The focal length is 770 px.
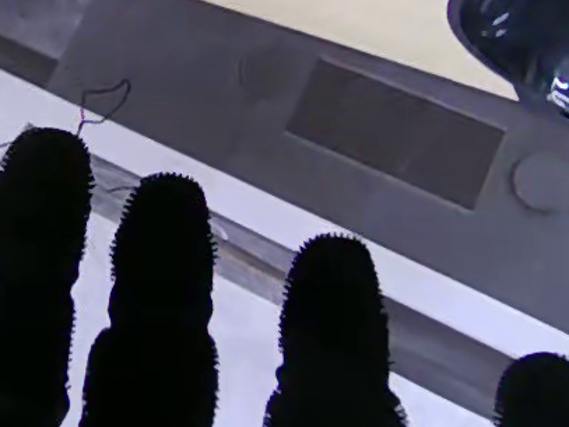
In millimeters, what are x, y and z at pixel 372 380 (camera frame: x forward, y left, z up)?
(133, -12, -26)

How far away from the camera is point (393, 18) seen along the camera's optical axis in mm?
365

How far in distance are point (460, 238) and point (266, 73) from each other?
0.159 metres

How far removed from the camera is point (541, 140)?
0.532m

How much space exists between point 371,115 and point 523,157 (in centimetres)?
9.3

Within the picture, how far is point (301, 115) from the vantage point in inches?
20.88

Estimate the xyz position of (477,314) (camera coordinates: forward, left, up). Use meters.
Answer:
(0.526, -0.110, -0.059)

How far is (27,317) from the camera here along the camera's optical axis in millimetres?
109

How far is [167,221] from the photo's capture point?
0.128 metres

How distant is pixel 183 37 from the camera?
533mm

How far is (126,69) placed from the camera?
531 millimetres

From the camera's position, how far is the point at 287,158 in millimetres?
528

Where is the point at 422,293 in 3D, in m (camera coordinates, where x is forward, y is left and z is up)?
(0.525, -0.080, -0.047)

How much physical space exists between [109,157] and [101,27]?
0.096 m

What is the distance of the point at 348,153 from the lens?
529mm
